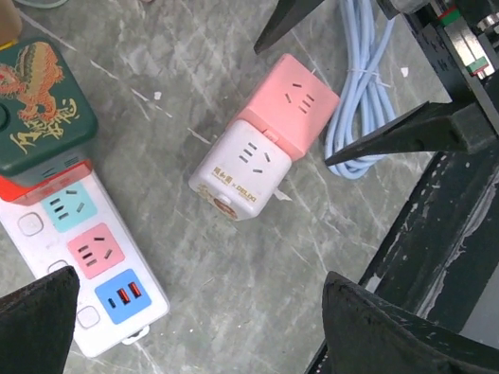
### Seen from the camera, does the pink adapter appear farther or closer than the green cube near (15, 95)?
farther

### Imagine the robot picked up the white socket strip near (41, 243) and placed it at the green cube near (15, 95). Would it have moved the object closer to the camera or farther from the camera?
closer

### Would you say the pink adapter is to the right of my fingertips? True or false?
true

